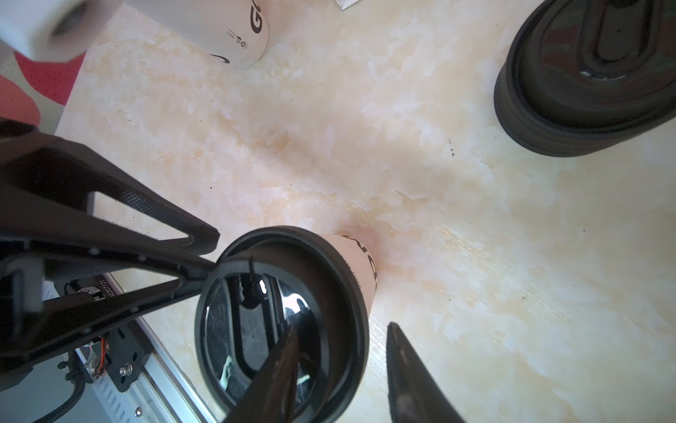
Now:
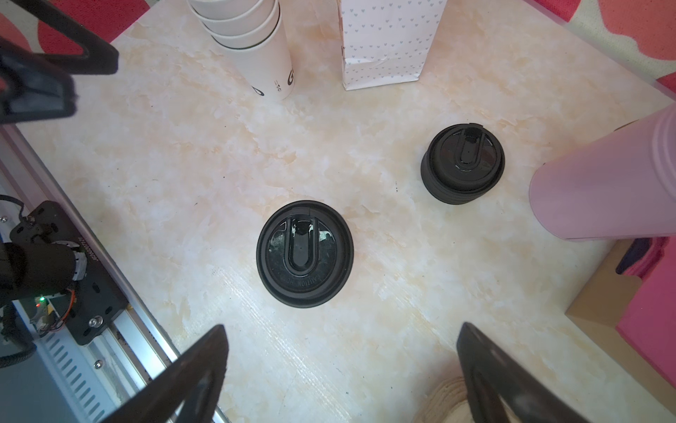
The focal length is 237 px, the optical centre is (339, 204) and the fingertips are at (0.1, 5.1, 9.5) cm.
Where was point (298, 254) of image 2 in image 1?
[251, 348]
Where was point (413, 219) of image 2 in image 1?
[491, 198]
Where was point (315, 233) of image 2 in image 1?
[274, 305]
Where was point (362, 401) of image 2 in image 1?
out of view
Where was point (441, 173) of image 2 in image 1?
[545, 99]
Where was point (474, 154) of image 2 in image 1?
[635, 34]
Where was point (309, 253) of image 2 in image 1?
[269, 345]
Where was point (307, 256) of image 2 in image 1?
[267, 350]
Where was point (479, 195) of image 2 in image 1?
[647, 129]
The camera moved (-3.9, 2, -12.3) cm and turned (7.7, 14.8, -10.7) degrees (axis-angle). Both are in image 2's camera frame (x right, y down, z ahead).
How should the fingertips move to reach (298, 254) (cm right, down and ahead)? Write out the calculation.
In image 1: (251, 348)
Lens distortion: small
With the camera's turn undone = (251, 348) rotated by (-7.7, -14.8, 10.7) degrees = (119, 395)
Parallax in x = 119 - 298 = -179 px
Pixels from centre = 119 - 339 = -220 px
Depth = (focal length × move right - pixels from centre × move ahead) / parallax = (237 × (-3.9) - (-220) × (-12.3)) / (-179) = (-924.3 - 2706) / (-179) = -3630.3 / (-179) = 20.3 cm
Right of the camera ≈ -3.5 cm
Down from the camera ≈ 4.0 cm
From the fingertips = (right, down, depth) - fingertips = (-3.5, 4.0, 20.3) - (0.1, 5.1, 9.5) = (-3.6, -1.1, 10.8) cm
Between the fingers? no
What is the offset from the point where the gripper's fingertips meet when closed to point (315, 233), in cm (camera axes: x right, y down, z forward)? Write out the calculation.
In image 1: (274, 305)
Lens distortion: small
With the camera's turn undone = (274, 305) rotated by (-7.7, -14.8, 10.7) degrees = (168, 338)
Parallax in x = 168 - 315 = -147 px
Pixels from centre = 168 - 339 = -171 px
Depth = (focal length × move right - pixels from centre × move ahead) / parallax = (237 × (-3.9) - (-171) × (-12.3)) / (-147) = (-924.3 - 2103.3) / (-147) = -3027.6 / (-147) = 20.6 cm
Right of the camera ≈ -2.0 cm
Down from the camera ≈ 2.3 cm
From the fingertips = (right, down, depth) - fingertips = (-2.0, 2.3, 20.6) - (0.1, 5.1, 9.5) = (-2.1, -2.8, 11.1) cm
Between the fingers? no
